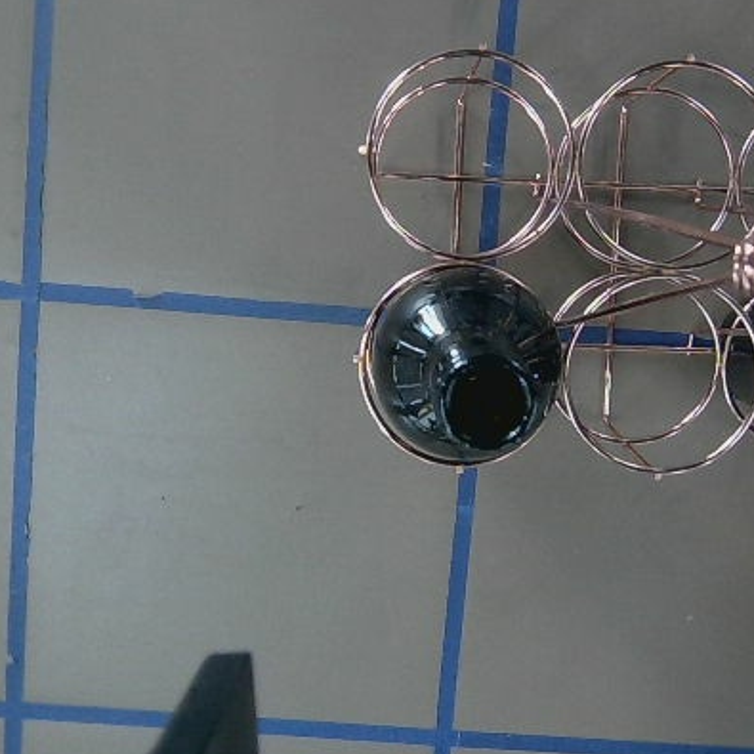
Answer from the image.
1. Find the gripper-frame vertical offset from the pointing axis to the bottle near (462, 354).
up by 0.048 metres
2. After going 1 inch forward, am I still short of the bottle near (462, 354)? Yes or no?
yes
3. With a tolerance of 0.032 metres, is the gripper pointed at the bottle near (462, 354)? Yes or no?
no
